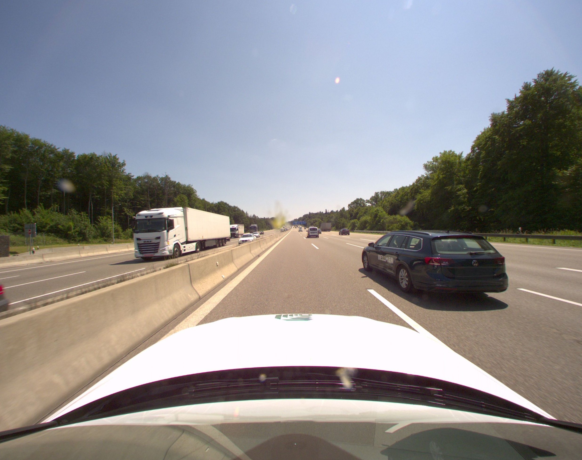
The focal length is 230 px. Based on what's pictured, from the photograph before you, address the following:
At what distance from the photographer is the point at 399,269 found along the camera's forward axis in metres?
5.63

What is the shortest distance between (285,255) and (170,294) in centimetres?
921

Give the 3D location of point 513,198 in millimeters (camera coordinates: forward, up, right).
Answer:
(30388, 4152, 29532)

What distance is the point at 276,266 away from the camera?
371 inches

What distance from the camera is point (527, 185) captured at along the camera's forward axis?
95.7 ft

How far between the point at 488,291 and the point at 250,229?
76119mm

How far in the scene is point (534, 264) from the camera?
8612mm

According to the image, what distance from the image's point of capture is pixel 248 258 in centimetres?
1088

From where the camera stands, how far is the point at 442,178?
43.0 meters

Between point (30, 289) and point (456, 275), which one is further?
point (30, 289)

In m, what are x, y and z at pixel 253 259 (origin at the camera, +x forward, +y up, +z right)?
(11.64, -1.46, -1.94)

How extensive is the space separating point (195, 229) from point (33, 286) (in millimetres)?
16601

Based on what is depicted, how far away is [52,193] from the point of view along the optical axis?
69.6 m

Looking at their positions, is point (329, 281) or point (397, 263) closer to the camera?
point (397, 263)

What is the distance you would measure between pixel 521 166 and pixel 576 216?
7.82 metres

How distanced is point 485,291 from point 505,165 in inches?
1676

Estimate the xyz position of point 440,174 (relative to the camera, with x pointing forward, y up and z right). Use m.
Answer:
(45.01, 10.86, 29.40)

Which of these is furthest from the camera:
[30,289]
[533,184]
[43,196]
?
[43,196]

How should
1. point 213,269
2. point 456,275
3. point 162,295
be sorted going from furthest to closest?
point 213,269 > point 162,295 > point 456,275

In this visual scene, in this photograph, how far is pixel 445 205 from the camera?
44.5m

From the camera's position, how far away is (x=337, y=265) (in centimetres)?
927

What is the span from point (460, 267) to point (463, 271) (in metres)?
0.13

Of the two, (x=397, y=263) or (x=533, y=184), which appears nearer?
(x=397, y=263)
